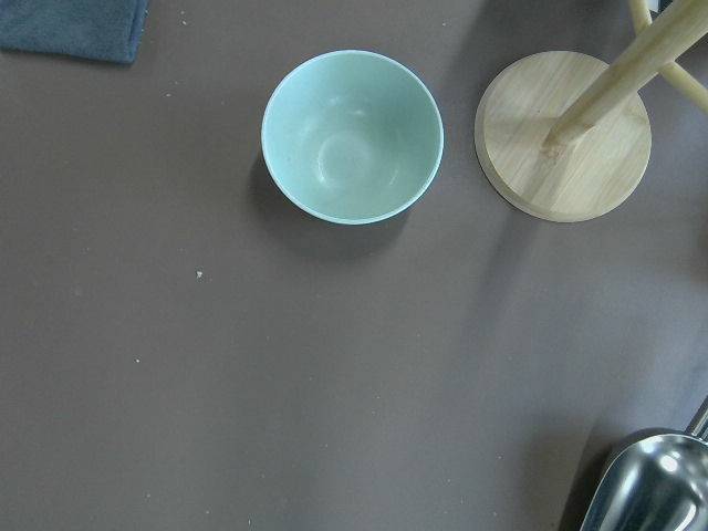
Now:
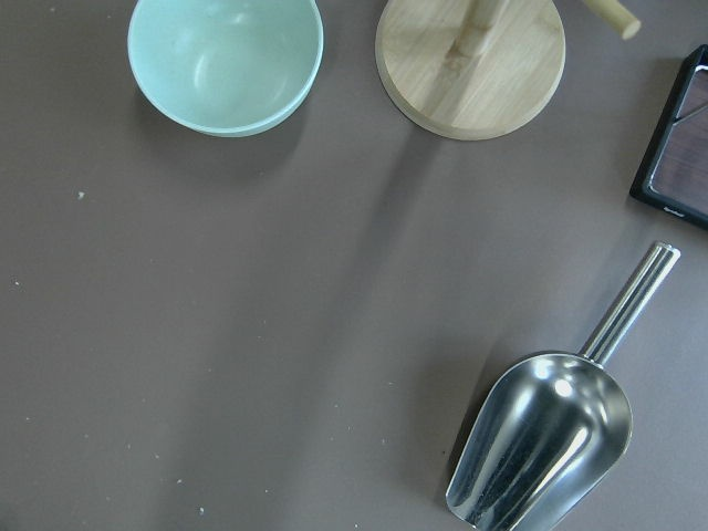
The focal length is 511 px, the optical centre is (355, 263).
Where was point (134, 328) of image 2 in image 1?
[252, 403]
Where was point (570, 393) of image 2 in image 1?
[675, 468]
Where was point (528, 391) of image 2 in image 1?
[637, 466]
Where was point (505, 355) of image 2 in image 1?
[606, 429]
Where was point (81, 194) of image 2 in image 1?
[199, 273]
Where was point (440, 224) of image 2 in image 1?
[541, 302]
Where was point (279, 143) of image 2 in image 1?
[386, 224]
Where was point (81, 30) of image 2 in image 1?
[196, 115]
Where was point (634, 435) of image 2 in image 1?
out of view
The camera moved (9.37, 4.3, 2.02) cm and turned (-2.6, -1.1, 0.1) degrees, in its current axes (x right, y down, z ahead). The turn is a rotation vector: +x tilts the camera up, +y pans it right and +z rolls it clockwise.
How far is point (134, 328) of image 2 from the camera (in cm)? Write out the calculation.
In image 1: (252, 403)
Lens distortion: small
Corrected for the turn = (252, 403) rotated by (2.6, 1.1, -0.1) degrees = (263, 378)
Parallax in x = 263 - 134 = 129 px
Pixels from centre = 263 - 355 = -92 px
Depth = (focal length * move right - pixels from centre * move ahead) / parallax = (511 * 9.37 - (-92) * 2.02) / 129 = (4788.07 - (-185.84)) / 129 = 4973.91 / 129 = 38.6 cm
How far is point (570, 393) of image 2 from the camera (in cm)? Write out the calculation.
In image 1: (675, 468)
Lens distortion: small
Corrected for the turn = (675, 468) rotated by (2.6, 1.1, -0.1) degrees = (684, 443)
Parallax in x = 684 - 570 = 114 px
Pixels from centre = 684 - 355 = 329 px
Depth = (focal length * move right - pixels from centre * move ahead) / parallax = (511 * 9.37 - 329 * 2.02) / 114 = (4788.07 - 664.58) / 114 = 4123.49 / 114 = 36.2 cm
